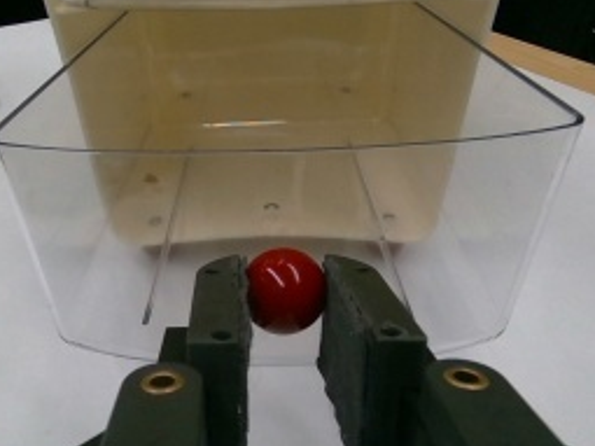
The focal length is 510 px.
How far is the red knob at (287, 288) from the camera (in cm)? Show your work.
True span ≈ 1.7 cm
Edge pixels: (287, 248), (287, 332)
Span in the image = 332 - 248 = 84 px
Distance = focal length × true span / span in the image = 510 × 1.7 / 84 = 10.3 cm
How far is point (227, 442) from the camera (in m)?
0.07
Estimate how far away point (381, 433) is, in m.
0.08
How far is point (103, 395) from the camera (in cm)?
17.0
